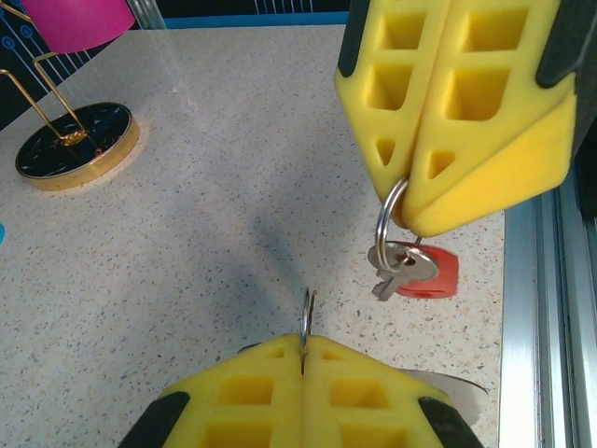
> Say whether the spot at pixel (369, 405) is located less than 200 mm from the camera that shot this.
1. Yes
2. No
1. Yes
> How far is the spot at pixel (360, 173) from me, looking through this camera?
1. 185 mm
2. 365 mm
2. 365 mm
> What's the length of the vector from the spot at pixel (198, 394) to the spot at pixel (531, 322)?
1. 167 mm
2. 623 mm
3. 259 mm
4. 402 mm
3. 259 mm
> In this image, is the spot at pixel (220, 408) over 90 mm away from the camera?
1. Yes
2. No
2. No
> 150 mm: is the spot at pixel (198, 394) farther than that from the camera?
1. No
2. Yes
1. No
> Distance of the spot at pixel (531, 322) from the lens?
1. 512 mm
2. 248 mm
2. 248 mm
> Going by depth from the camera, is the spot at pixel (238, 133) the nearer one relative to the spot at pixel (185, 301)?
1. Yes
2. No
2. No
